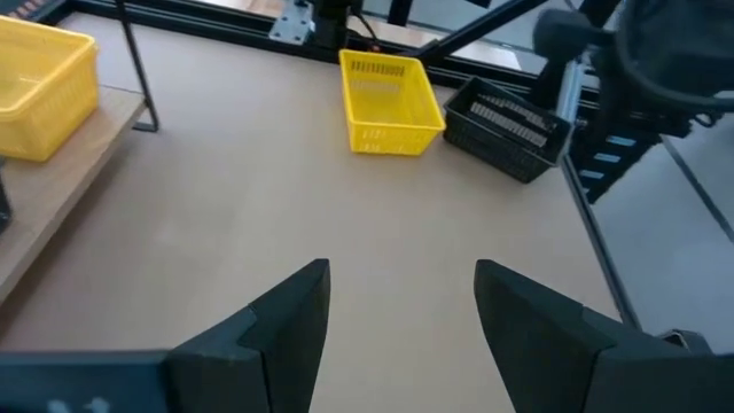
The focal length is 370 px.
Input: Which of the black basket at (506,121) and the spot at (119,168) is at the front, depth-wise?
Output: The spot at (119,168).
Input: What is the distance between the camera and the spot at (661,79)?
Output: 28.4 cm.
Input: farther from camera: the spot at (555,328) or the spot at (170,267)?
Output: The spot at (170,267).
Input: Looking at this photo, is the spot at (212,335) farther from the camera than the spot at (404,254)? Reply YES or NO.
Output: NO.
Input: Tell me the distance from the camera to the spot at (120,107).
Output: 38.0 cm.
